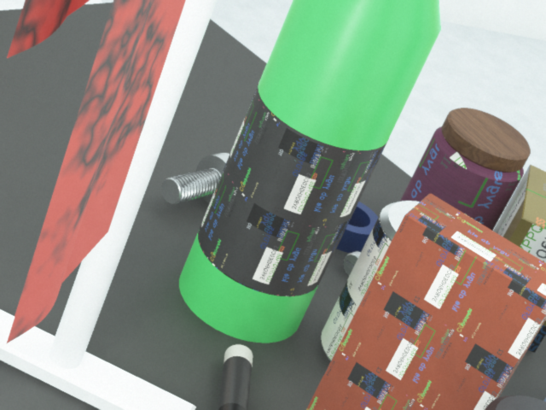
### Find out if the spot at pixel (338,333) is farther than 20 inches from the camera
yes

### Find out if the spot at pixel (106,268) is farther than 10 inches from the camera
yes

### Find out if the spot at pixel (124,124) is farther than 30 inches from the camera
no

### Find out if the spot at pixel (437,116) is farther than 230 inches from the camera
no

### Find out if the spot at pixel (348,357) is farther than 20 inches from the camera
yes

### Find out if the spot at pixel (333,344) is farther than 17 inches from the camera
yes

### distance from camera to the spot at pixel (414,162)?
The depth is 120.7 inches.

